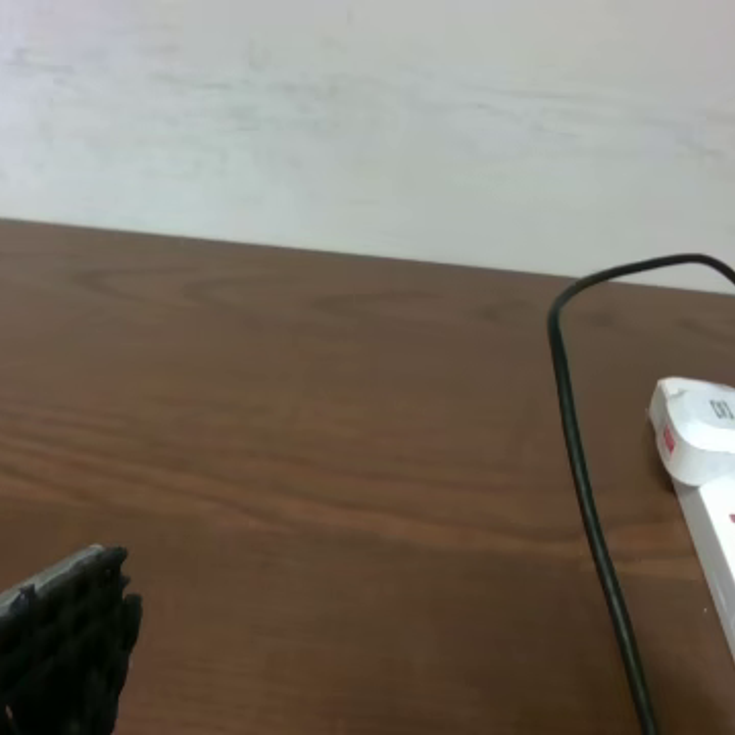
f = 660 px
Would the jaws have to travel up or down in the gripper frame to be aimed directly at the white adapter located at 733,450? down
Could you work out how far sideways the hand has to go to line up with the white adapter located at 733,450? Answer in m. right 0.144 m
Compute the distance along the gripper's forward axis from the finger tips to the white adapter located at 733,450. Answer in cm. 20.8 cm
